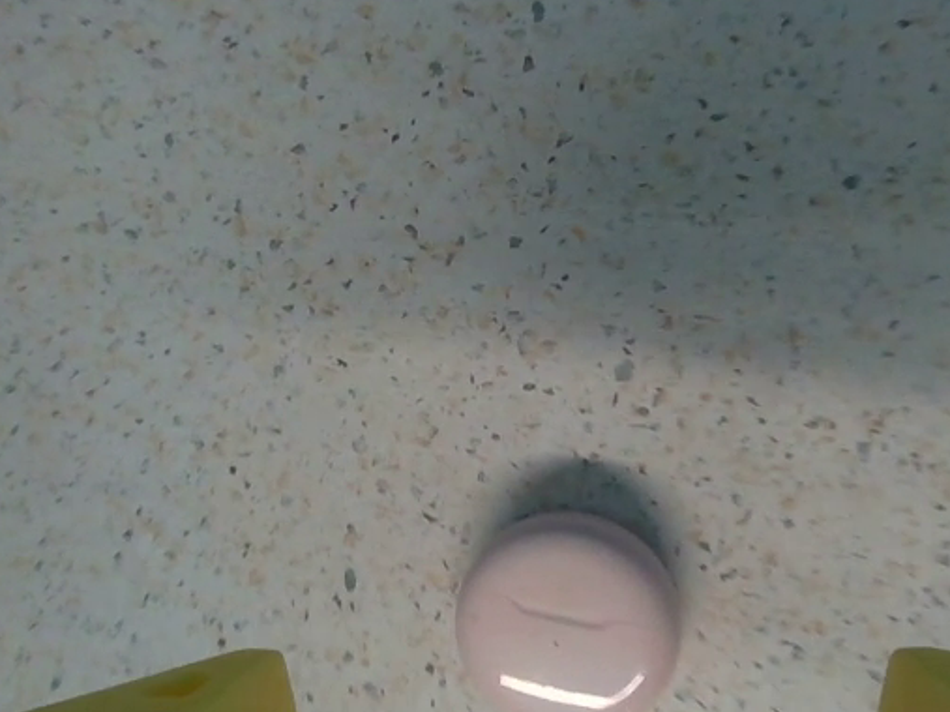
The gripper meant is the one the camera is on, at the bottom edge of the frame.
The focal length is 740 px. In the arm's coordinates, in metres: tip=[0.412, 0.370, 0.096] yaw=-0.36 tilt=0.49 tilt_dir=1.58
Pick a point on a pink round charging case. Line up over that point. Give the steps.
Pink round charging case: at (564, 617)
Where the gripper would land: (638, 581)
Gap right in the image ≈ -0.015 m
Gap up in the image ≈ -0.008 m
Image right, in the arm's axes = (cos(yaw), sin(yaw)) = (cos(-0.36), sin(-0.36)) = (0.936, -0.352)
Image up, in the arm's axes = (-sin(yaw), cos(yaw)) = (0.352, 0.936)
Move = gap right * image right + gap up * image up = -0.015 * (0.936, -0.352) + (-0.008) * (0.352, 0.936) = (-0.017, -0.002) m
Goal = tip + move = (0.412, 0.370) + (-0.017, -0.002) = (0.395, 0.368) m
Distance to move = sqrt((-0.017)^2 + (-0.002)^2) = 0.017 m
Lined up before the move (within 0.02 m)? 0.017 < 0.02, so yes
